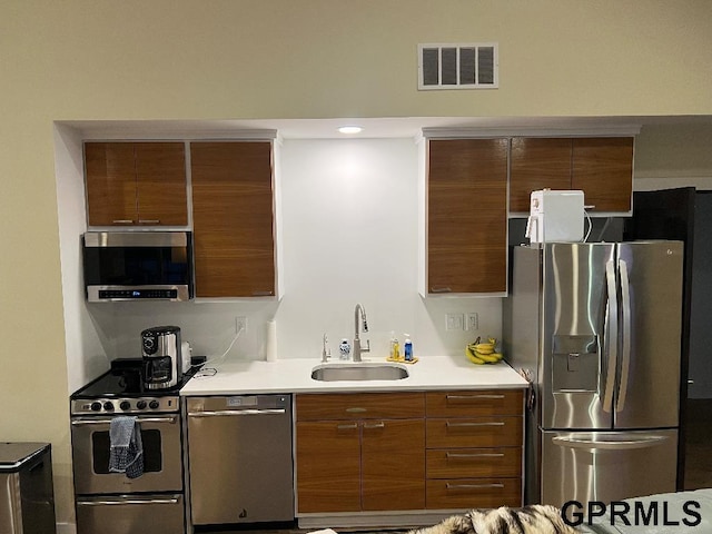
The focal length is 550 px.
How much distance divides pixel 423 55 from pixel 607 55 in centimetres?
102

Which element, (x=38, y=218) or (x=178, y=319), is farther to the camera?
(x=178, y=319)

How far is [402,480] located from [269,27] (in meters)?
2.72

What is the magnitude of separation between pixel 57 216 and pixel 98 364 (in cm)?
105

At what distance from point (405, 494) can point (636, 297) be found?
1.75 meters

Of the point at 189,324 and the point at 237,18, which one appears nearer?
the point at 237,18

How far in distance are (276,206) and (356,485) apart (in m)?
1.78

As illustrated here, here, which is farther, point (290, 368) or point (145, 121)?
point (290, 368)

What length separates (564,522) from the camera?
151 centimetres

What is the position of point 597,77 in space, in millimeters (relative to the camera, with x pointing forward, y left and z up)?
(3037, -1347, 1056)

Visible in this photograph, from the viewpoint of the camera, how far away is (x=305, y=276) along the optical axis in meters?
3.86

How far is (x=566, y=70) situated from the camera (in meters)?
3.03

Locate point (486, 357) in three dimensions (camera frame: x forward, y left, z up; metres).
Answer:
(3.62, -0.87, -0.60)

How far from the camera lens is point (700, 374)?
194 inches

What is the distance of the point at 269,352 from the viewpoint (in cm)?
379

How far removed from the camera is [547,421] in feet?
10.0

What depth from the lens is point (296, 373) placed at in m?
3.52

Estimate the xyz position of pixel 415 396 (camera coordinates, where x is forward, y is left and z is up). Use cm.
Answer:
(323, -35, -77)

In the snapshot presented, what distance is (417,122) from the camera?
10.6ft

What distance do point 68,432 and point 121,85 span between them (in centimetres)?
199

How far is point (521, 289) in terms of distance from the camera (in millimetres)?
3342
